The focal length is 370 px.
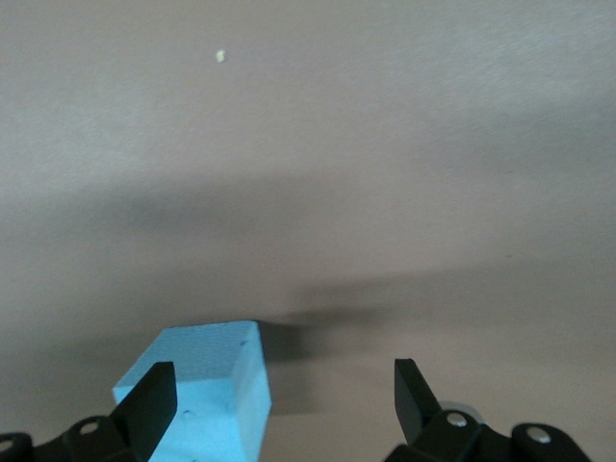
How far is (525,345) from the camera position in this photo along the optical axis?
0.731 feet

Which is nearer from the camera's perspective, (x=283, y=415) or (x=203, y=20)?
(x=203, y=20)

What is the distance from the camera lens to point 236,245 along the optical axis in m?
0.219

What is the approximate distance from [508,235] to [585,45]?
3.92 inches

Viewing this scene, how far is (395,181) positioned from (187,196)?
11.8 centimetres

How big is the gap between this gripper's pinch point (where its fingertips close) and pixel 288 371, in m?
0.080

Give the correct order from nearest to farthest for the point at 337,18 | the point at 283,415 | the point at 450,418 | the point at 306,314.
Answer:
the point at 450,418
the point at 337,18
the point at 306,314
the point at 283,415

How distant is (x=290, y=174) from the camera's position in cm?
20.7

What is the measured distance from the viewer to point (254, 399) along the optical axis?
20.3cm

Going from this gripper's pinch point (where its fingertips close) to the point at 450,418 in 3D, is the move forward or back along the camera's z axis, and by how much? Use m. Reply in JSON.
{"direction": "back", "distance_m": 0.058}

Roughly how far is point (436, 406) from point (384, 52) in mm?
163

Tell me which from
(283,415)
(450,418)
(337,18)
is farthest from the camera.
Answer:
(283,415)

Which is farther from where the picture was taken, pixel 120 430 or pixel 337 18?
pixel 337 18

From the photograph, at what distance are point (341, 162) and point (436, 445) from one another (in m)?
0.144

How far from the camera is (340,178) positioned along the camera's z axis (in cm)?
20.5

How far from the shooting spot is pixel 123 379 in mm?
182

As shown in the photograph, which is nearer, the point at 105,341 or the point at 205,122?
the point at 205,122

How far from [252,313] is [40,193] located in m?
0.145

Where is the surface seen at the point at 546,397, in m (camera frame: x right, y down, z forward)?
(0.147, 0.104, 0.231)

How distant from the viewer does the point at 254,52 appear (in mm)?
192

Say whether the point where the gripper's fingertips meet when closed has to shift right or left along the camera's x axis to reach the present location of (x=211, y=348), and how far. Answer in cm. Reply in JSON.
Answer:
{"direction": "left", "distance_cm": 4.2}

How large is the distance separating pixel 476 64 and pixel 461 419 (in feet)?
0.542

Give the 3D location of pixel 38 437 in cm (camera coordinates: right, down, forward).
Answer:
(-19.2, 14.5, 26.1)

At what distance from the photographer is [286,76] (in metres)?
0.194

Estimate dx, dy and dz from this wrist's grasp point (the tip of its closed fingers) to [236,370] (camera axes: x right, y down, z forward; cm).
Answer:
(-2.5, 0.7, 1.7)

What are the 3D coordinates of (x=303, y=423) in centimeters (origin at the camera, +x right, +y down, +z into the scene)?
(-0.5, 12.8, 24.8)

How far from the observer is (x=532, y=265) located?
0.210 metres
